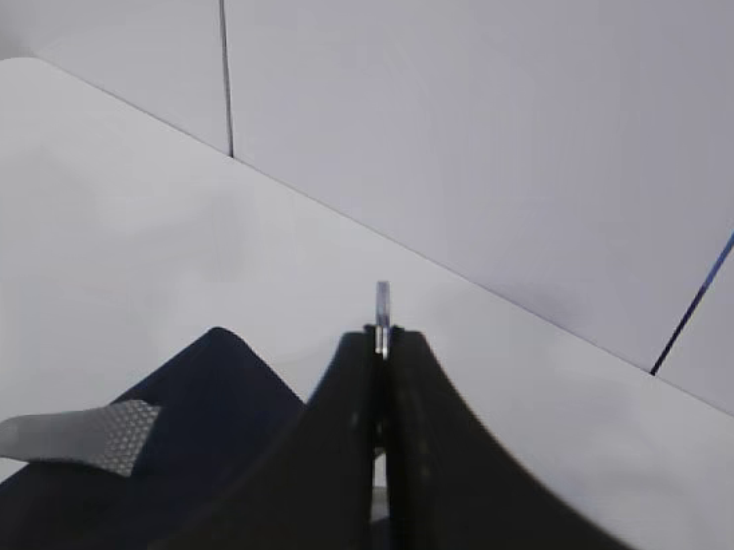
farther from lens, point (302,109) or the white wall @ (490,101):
point (302,109)
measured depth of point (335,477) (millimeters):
75
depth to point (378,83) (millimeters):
453
